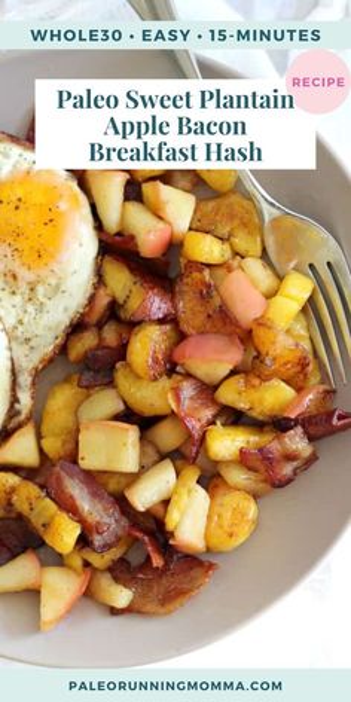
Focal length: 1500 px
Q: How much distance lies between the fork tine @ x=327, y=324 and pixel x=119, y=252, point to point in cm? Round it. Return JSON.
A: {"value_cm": 9}
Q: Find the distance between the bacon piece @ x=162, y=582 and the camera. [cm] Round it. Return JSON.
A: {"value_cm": 59}
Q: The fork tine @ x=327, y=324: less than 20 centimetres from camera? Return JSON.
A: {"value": false}
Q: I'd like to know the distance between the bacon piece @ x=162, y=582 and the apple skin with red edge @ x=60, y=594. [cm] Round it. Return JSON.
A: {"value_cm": 4}
